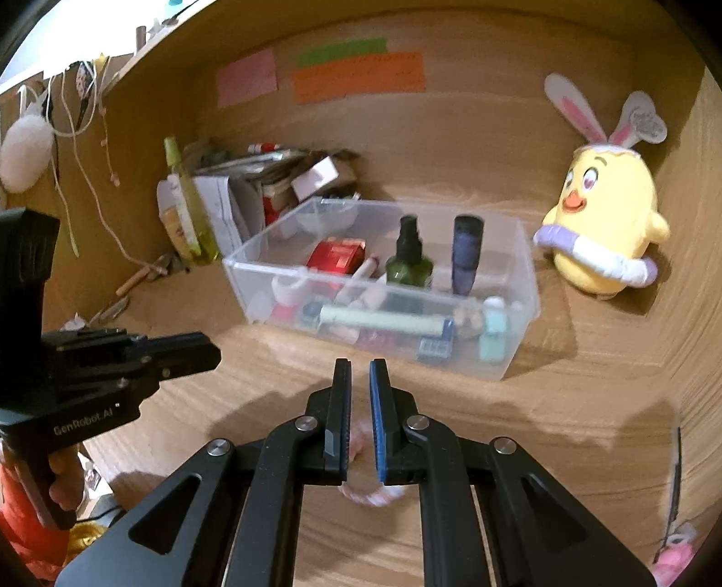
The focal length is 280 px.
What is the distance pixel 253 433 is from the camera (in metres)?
0.180

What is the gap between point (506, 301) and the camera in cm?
26.6

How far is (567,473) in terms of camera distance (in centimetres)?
12.2

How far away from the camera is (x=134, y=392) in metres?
0.091

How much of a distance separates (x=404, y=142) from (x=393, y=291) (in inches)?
11.43

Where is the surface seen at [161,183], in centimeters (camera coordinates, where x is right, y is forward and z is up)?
(-36.1, 39.1, 20.3)

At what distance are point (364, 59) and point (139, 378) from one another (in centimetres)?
44.5

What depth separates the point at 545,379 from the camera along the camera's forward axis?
0.188 metres

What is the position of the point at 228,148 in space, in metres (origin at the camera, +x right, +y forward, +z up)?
(-0.263, 0.465, 0.292)

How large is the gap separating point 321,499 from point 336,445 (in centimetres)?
11.3

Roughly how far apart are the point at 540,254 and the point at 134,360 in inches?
17.56

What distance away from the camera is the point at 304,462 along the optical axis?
64 millimetres

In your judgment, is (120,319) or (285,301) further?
(120,319)

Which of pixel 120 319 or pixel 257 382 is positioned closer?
pixel 257 382

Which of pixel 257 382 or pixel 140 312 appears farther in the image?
pixel 140 312

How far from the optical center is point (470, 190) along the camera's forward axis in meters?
0.374

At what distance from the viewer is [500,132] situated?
1.004 ft

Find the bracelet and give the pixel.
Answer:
(371, 495)
